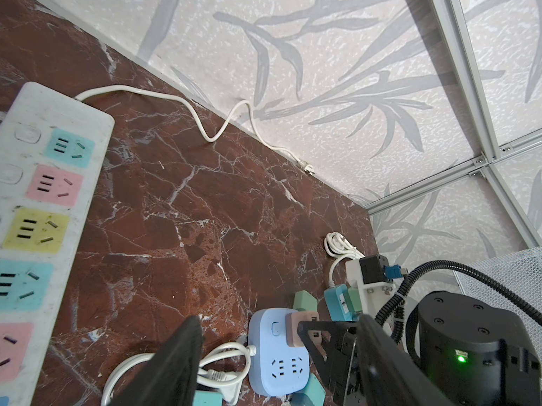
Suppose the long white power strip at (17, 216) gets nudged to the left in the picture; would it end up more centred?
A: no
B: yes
A
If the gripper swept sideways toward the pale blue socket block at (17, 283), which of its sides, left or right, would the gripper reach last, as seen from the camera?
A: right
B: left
B
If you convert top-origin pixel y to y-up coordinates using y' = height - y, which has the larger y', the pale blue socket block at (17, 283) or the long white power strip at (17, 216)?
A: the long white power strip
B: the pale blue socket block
A
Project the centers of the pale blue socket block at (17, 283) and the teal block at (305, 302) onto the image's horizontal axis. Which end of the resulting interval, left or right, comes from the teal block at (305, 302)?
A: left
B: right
B
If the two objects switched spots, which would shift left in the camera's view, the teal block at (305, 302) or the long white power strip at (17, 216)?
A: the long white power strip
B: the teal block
B
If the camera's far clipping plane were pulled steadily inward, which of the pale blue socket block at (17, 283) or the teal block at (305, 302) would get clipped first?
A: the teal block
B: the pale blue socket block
A
